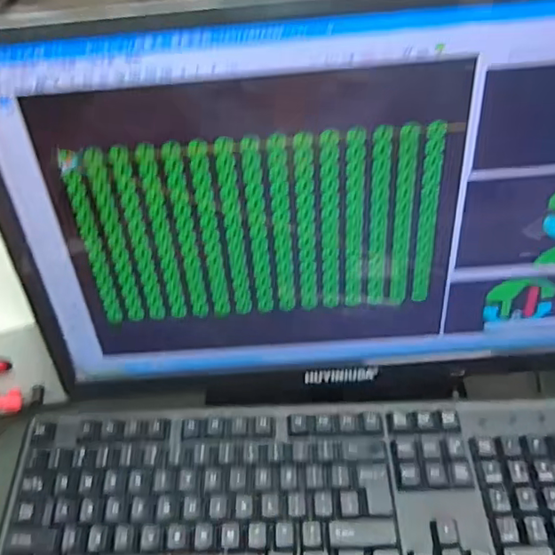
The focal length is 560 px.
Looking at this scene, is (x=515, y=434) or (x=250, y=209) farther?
(x=515, y=434)

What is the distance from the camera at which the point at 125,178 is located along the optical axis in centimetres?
33.9

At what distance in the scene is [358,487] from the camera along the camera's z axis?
431 millimetres

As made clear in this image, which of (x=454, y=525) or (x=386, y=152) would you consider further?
(x=454, y=525)

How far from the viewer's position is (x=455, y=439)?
1.480ft

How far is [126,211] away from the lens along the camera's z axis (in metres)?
0.353

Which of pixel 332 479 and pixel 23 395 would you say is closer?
pixel 332 479

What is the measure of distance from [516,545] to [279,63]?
1.169 feet

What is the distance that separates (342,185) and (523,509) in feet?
0.877

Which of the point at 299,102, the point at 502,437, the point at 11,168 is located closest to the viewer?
the point at 11,168

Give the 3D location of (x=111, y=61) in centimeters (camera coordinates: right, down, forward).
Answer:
(-9.1, -11.9, 29.3)

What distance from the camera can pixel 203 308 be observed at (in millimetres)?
406

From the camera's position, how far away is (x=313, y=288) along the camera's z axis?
1.309 ft

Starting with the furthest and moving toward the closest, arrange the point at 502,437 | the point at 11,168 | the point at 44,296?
the point at 502,437, the point at 44,296, the point at 11,168

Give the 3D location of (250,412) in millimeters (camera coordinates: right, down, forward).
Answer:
(-24, 108, 476)

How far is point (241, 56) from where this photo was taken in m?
0.293

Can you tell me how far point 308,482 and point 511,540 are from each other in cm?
14.2

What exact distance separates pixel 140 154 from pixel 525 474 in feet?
1.168

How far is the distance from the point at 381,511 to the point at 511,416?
0.435 ft

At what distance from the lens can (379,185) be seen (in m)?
0.348

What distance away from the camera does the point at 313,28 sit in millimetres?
286

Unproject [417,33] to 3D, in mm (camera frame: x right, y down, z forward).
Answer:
(74, -131, 289)

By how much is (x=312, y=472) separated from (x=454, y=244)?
0.654 ft
